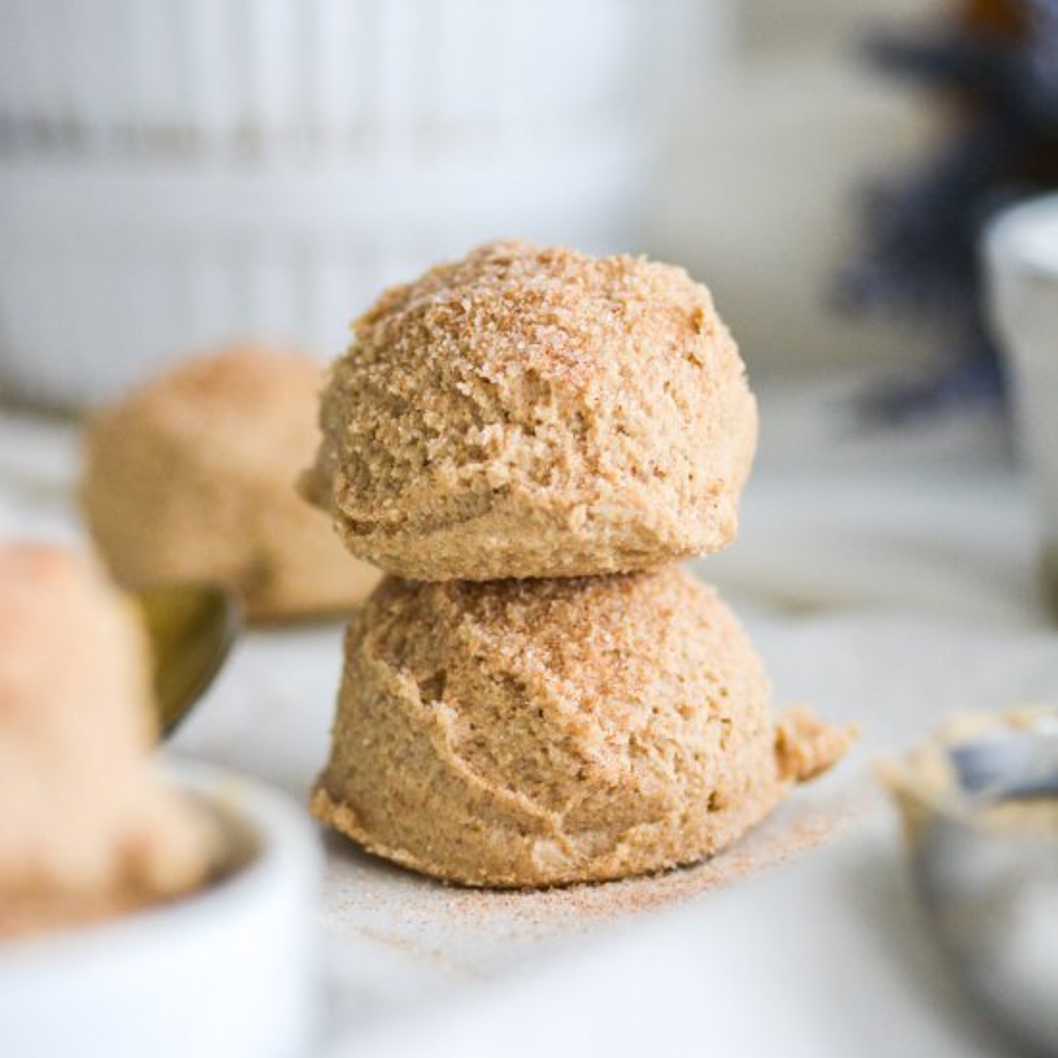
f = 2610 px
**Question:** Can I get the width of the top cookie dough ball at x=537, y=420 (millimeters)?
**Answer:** I'd say 37 mm.

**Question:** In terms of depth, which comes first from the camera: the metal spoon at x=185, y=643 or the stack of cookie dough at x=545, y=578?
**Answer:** the stack of cookie dough

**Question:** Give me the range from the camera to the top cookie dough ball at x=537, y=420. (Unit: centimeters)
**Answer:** 22.2 cm.

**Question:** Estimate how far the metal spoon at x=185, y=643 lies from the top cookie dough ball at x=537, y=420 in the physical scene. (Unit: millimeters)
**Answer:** Around 66 mm, point to point.

